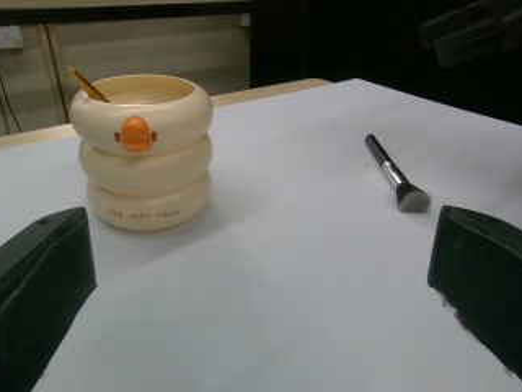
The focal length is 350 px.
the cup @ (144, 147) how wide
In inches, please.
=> Looks like 3.8 in.
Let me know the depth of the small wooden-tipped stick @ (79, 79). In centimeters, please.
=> Roughly 22.7 cm from the viewpoint.
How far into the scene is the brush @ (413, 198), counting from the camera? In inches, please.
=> Its depth is about 11.9 in.
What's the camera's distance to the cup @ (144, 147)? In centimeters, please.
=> Its depth is about 22.4 cm.
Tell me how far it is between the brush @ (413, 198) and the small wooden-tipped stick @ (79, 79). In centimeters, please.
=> Approximately 27.7 cm.
